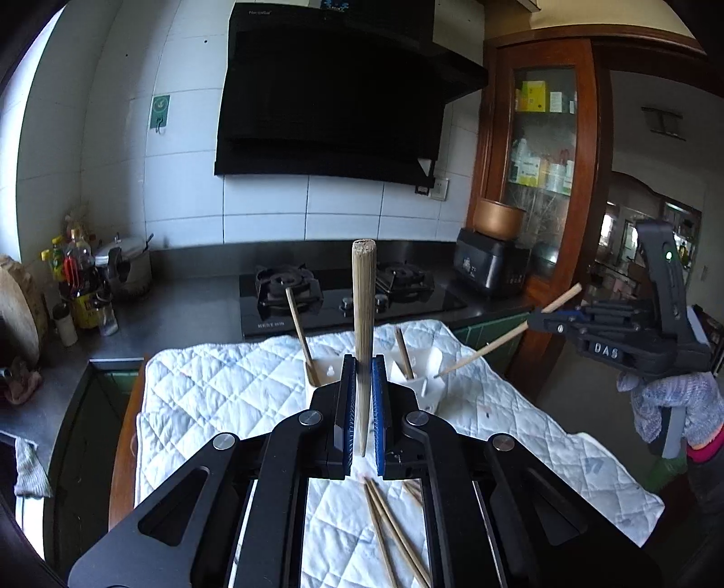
In this picture, how far from the camera is point (410, 438)?
7.1 cm

In terms of distance from the camera, does point (435, 231) exceed point (340, 75)? Answer yes or no.
Yes

In this image, is point (375, 467) over 60 cm away from the camera? Answer yes or no.
No

Distance from camera to point (249, 351): does it exceed 97 cm? Answer yes or no.
No

Estimate how far from the lens point (161, 169) is.
73.4 cm

How far back from the lens is point (353, 82)?
80.1 cm

How far do you reckon point (340, 75) is from point (353, 82)?
5.8 cm

How far does point (375, 467) sit from point (410, 438)?
34.0 cm

